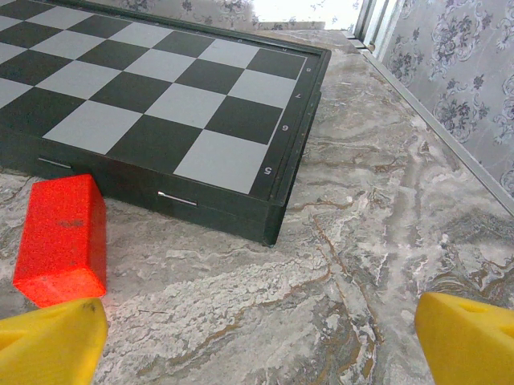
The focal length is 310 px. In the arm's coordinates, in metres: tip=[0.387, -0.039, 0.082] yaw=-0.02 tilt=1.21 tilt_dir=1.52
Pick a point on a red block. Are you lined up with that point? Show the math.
Red block: pixel (59, 269)
Spot straight below the gripper: (252, 371)
Offset right in the picture ≈ -0.086 m
Offset up in the picture ≈ 0.031 m
Picture right, in the arm's axes = (cos(yaw), sin(yaw)) = (cos(-0.02), sin(-0.02)) = (1.000, -0.020)
Picture up, in the arm's axes = (-sin(yaw), cos(yaw)) = (0.020, 1.000)
Move = offset right · picture right + offset up · picture up = -0.086 · (1.000, -0.020) + 0.031 · (0.020, 1.000) = (-0.085, 0.033) m
Goal = tip + move = (0.387, -0.039) + (-0.085, 0.033) = (0.302, -0.006) m
Distance to move = √((-0.085)² + 0.033²) = 0.091 m
Lined up (within 0.02 m)? 0.091 ≥ 0.02, so no
